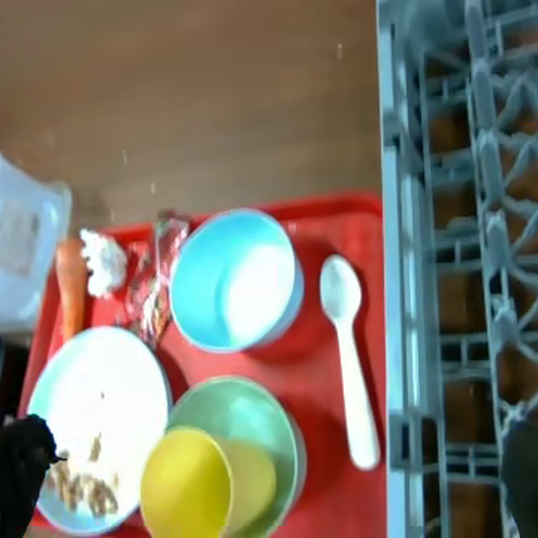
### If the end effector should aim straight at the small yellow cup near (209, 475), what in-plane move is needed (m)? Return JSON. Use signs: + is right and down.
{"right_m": -0.046, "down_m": 0.204}

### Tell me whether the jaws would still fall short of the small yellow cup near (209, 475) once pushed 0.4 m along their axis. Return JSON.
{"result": false}

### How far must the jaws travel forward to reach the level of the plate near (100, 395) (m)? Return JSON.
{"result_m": 0.305}

